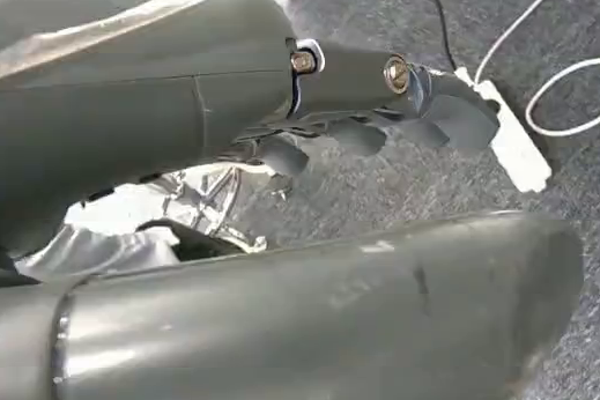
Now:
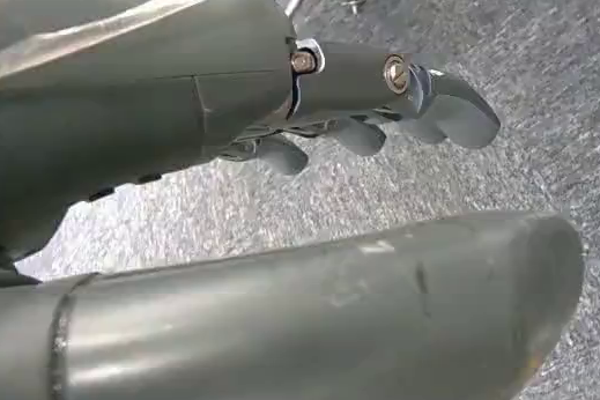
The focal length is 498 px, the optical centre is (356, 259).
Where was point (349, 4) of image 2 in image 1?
[278, 192]
